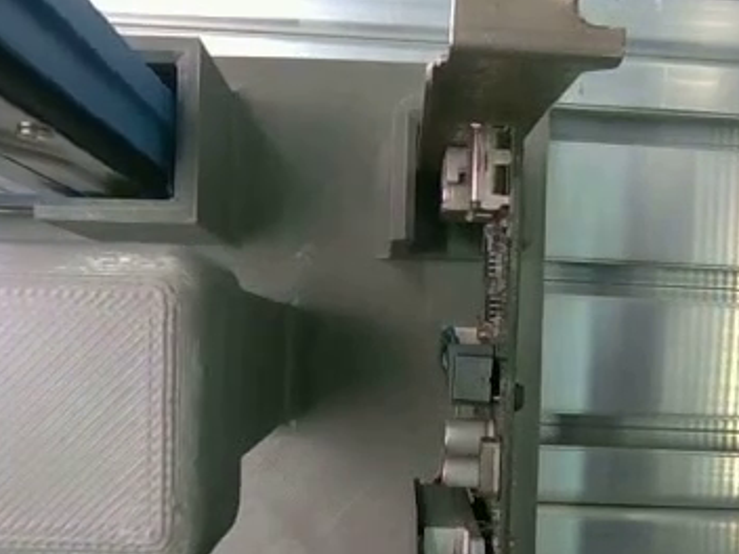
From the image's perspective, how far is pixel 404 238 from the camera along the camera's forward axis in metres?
0.168

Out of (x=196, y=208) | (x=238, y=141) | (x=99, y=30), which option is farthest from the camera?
(x=238, y=141)

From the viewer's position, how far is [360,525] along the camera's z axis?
20.5 cm

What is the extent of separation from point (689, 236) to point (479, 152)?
0.343ft

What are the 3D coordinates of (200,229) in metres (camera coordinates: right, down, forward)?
(-0.036, -0.010, 0.180)

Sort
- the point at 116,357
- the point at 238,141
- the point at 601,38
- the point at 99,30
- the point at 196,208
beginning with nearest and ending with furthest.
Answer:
the point at 116,357
the point at 601,38
the point at 99,30
the point at 196,208
the point at 238,141

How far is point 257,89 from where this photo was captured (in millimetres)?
212

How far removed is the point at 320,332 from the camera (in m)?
0.208

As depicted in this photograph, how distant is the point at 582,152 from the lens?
0.216 m

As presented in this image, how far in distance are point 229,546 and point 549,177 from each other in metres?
0.125

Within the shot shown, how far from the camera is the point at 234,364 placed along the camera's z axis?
0.078 metres

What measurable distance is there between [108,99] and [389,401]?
10.2 centimetres

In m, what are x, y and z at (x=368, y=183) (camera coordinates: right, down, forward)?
(0.000, -0.023, 0.210)

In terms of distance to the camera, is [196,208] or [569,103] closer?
[196,208]

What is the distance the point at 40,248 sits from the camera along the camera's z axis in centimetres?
6.9

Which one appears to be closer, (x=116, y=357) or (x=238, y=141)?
(x=116, y=357)

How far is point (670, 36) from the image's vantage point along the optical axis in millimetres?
217

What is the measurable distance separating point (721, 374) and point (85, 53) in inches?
6.61

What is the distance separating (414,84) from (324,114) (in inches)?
0.93

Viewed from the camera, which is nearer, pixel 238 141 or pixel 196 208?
pixel 196 208

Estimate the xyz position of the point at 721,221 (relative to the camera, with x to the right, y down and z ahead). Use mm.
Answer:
(92, -15, 213)

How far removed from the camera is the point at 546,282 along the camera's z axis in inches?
8.42

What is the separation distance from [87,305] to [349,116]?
0.151m
